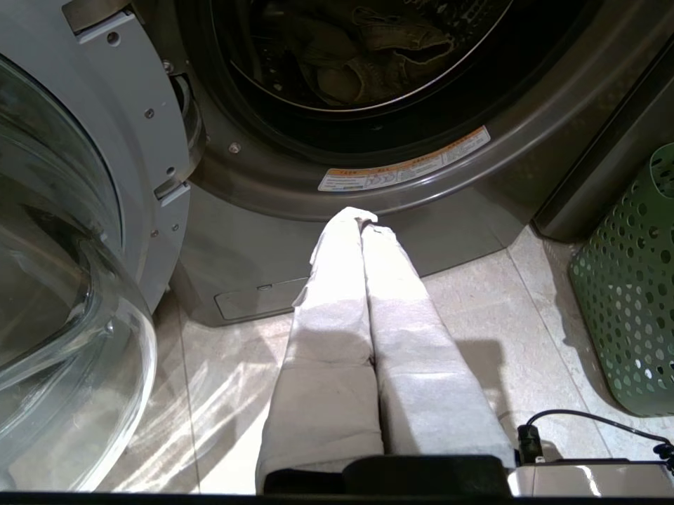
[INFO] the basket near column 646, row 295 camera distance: 702 mm.
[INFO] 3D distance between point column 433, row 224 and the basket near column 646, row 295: 335 mm.
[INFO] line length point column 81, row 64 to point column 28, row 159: 69 mm.
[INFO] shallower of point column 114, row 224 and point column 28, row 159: Point column 28, row 159.
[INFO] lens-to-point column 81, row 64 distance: 282 mm.
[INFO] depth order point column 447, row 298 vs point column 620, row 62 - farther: Point column 447, row 298.
